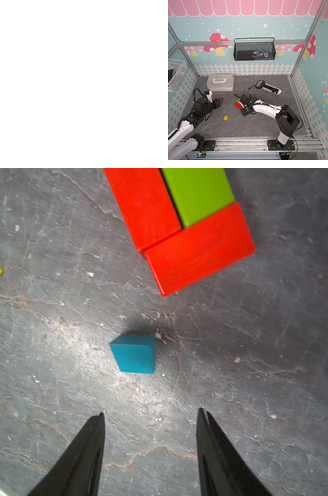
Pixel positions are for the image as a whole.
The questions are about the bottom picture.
Operator: For the green bar at pixel (198, 193), what's the left/right correction for the gripper? Give it in millimeters.
Robot: It comes to 30 mm to the right.
Operator: How far must the jaws travel forward to reach the level of the green bar at pixel (198, 193)? Give it in millimeters.
Robot: Something like 65 mm.
Operator: In the wrist-mounted camera's picture, how far above or below the tool's aim does the green bar at pixel (198, 193) appear? Give it in millimeters.
Robot: That's 105 mm up, gripper frame.
